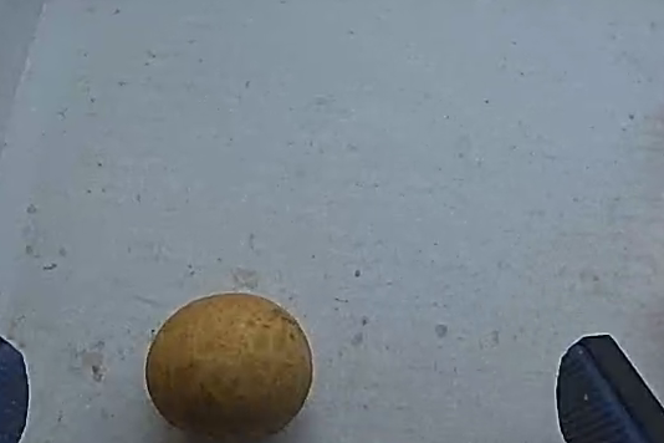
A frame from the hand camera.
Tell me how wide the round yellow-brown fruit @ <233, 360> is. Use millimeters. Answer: 27 mm
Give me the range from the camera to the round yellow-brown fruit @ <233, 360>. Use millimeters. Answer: 115 mm
